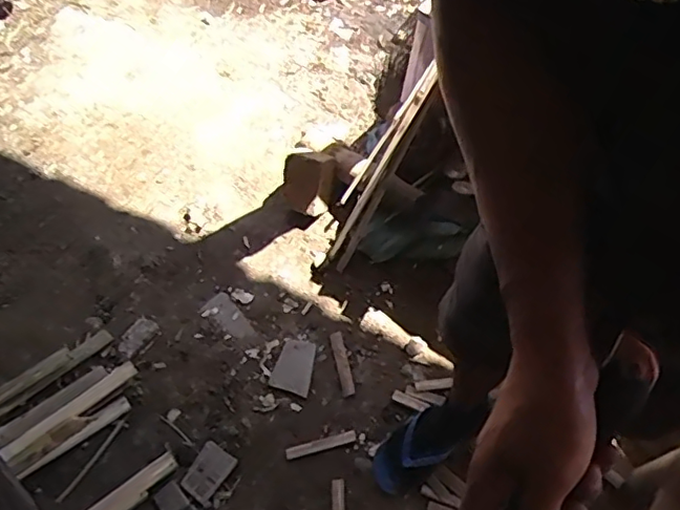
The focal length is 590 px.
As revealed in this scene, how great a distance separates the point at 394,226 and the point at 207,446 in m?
0.634

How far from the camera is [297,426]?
1.226 m

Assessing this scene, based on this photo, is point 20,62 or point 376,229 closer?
point 376,229

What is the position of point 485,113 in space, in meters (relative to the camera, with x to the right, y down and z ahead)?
(0.085, -0.083, 0.348)

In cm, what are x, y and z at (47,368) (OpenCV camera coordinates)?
(-62.8, 24.4, 127.4)

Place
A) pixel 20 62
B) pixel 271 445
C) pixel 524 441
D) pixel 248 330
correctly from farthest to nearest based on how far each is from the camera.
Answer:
pixel 20 62 > pixel 248 330 > pixel 271 445 > pixel 524 441

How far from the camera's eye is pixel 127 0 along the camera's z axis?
2.068 m

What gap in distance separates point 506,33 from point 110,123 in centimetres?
158.3

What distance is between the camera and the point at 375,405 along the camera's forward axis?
1.235 m

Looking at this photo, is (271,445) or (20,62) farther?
(20,62)

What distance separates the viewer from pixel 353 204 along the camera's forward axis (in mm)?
1395

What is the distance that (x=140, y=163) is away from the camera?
1635 millimetres

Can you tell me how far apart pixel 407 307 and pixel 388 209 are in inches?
9.10

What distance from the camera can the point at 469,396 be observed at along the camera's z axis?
109.2 centimetres

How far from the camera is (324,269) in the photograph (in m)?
1.423

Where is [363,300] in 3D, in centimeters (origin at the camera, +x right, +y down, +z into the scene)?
(5.5, 10.6, 137.6)

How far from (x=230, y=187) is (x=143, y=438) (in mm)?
680

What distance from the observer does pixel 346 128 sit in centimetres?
168.5

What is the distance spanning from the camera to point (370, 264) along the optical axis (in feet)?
4.616

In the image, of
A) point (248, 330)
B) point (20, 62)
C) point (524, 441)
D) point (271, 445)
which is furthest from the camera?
point (20, 62)

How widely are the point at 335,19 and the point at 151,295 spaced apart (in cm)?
116.5

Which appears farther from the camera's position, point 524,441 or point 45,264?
point 45,264

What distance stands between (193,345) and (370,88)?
914 mm
